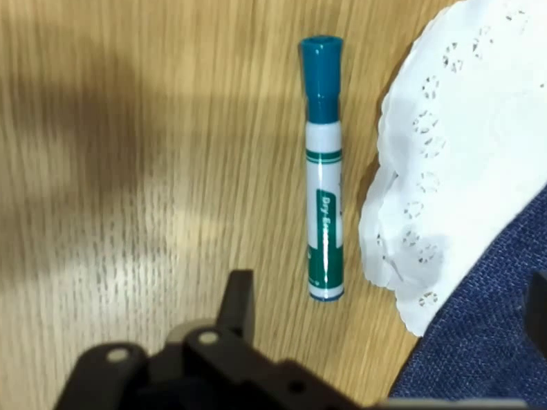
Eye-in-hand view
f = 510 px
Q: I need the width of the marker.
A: It measures about 16mm.
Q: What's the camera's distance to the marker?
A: The marker sits about 231mm away.
